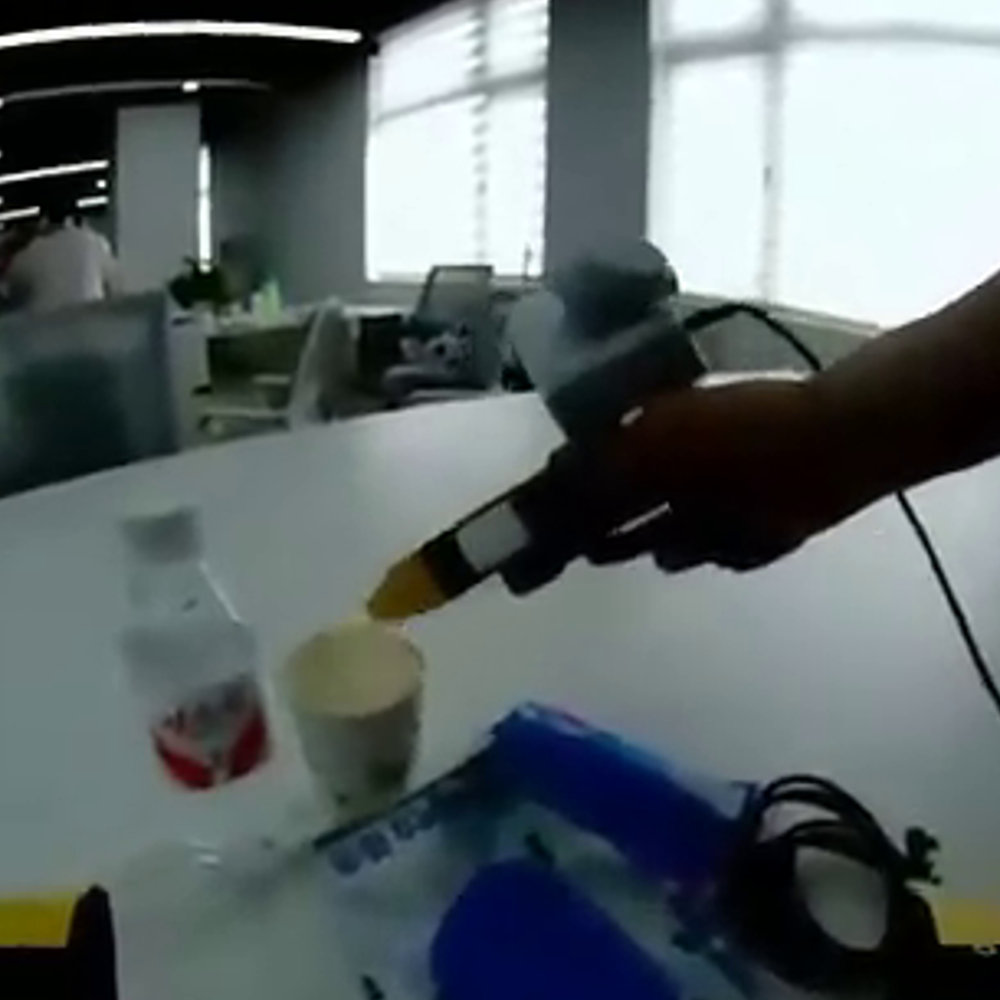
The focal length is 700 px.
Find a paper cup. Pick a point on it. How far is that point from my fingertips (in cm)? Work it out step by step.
Where the fingertips would meet: pixel (529, 831), depth ≈ 12.4 cm
Paper cup: pixel (355, 673), depth ≈ 31.0 cm
Ahead = object depth - fingertip depth = 31.0 - 12.4 = 18.6 cm
Right of the fingertips ≈ -8.3 cm
Down from the fingertips ≈ 0.0 cm
Total distance = √(ahead² + right² + down²) = √(18.6² + (-8.3)² + 0.0²) = 20.4 cm
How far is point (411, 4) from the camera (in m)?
3.264
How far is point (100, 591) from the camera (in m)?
0.527
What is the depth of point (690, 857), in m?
0.289
